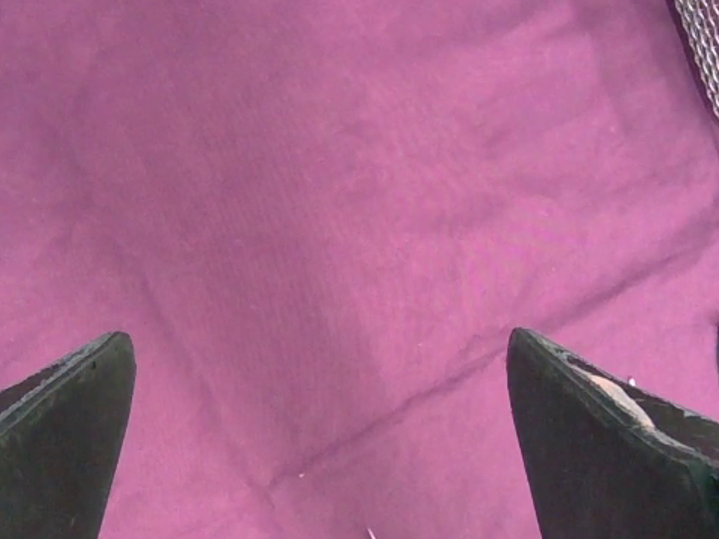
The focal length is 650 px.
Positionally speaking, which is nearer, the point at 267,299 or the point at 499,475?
the point at 267,299

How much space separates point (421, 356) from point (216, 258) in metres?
0.117

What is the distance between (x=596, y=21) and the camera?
348 millimetres

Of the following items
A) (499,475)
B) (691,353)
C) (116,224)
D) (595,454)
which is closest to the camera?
(595,454)

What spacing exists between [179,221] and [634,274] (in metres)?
0.253

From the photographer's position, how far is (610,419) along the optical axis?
3.80 inches

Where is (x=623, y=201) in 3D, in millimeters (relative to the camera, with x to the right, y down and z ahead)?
(146, -38, 368)

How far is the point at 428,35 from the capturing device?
0.320m

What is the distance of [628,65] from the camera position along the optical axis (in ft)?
1.172

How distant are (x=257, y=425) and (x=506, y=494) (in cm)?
15.0

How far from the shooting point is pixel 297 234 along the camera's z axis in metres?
0.312

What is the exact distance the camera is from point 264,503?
12.78 inches

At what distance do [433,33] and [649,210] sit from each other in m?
0.161

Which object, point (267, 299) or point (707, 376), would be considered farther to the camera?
point (707, 376)

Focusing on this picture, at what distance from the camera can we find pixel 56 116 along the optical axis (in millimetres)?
272

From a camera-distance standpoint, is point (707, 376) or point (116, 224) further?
point (707, 376)

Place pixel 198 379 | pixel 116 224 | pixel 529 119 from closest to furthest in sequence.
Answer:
pixel 116 224 < pixel 198 379 < pixel 529 119

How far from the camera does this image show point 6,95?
0.265 m

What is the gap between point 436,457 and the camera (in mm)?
352

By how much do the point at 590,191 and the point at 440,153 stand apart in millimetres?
92

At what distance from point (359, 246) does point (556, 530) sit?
0.215 metres

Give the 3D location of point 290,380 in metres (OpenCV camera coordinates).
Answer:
(-0.035, 0.055, 0.320)

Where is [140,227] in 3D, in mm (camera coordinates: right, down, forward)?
(-99, -19, 289)
